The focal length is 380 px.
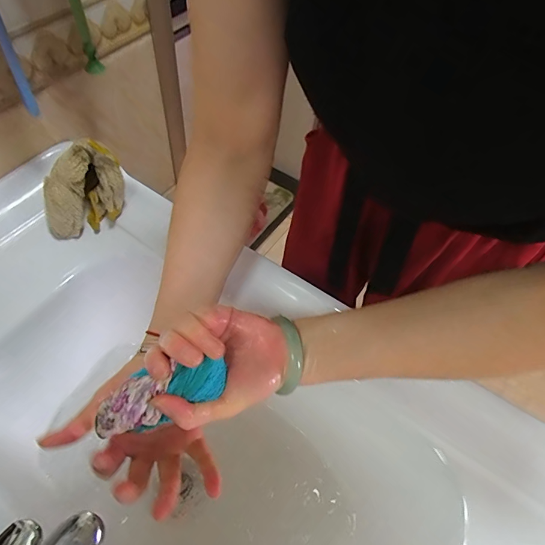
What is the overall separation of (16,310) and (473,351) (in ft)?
1.503

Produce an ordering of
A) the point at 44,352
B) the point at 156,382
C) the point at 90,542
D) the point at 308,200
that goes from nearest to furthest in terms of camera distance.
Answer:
the point at 90,542 < the point at 156,382 < the point at 44,352 < the point at 308,200

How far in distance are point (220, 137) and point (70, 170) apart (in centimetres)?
23.6

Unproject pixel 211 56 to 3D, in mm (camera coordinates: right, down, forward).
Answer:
(-44, -151, 271)

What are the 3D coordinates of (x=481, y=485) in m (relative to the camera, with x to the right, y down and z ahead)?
(0.195, 0.201, 0.365)

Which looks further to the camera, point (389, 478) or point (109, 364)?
point (109, 364)

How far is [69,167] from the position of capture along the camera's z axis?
17.31 inches

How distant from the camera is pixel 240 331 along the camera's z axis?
315mm

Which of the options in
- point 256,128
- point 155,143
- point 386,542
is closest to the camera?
point 256,128

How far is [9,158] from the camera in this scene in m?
0.475

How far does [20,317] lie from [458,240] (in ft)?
1.637

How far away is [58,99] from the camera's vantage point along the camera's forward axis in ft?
1.626

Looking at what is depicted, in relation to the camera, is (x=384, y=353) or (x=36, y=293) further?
(x=36, y=293)

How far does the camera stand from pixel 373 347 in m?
0.293

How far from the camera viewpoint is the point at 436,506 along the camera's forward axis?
363 mm

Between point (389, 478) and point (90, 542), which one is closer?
point (90, 542)

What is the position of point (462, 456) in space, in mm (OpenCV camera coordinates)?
(185, 181, 381)

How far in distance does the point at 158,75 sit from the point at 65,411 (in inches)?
20.72

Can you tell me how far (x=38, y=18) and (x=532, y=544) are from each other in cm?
73.0

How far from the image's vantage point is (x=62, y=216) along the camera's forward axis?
455mm

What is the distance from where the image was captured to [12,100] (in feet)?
1.479

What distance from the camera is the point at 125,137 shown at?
621mm

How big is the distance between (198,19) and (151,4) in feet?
1.264
